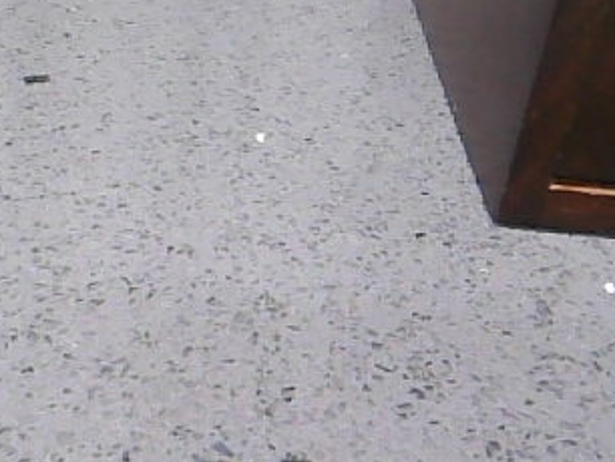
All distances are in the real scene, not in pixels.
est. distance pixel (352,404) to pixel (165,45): 184 millimetres.
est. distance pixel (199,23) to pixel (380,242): 149 millimetres.
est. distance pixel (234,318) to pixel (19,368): 49 millimetres.
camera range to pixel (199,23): 369 millimetres.
